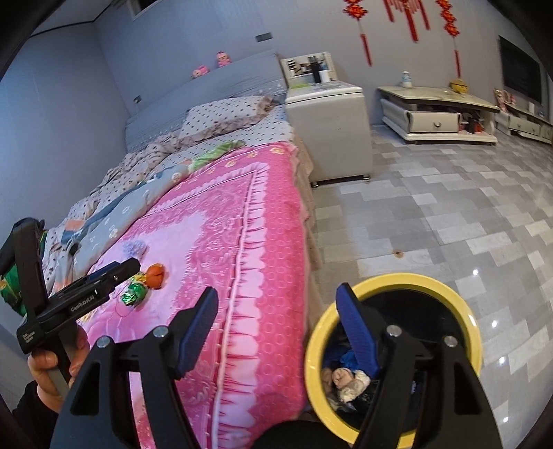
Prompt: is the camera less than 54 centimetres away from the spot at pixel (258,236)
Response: yes

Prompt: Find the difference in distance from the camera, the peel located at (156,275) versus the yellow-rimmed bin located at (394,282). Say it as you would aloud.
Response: ten centimetres

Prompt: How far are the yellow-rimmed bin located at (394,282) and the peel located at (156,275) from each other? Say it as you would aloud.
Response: forty-six centimetres

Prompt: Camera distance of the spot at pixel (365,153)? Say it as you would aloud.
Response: one hundred fifteen centimetres

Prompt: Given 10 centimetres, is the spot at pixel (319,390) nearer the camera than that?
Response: no

